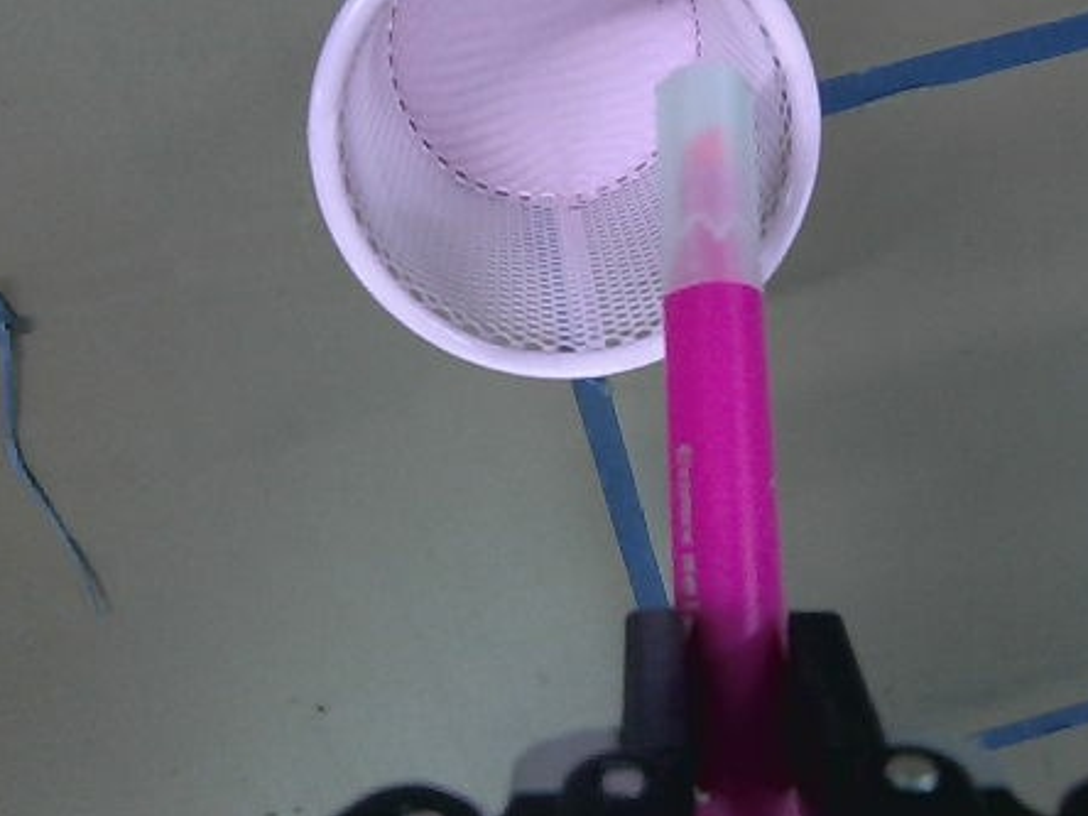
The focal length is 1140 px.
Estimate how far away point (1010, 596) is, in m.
0.379
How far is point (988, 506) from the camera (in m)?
0.364
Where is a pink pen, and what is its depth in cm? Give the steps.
Position in the image: (719, 368)
Opposite edges: (669, 467), (771, 460)
Size in the image = √((771 − 669)² + (467 − 460)²) = 102 px
True size ≈ 1.5 cm
Depth = focal length × true size / size in the image = 1140 × 1.5 / 102 = 16.8 cm
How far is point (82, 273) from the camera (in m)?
0.298
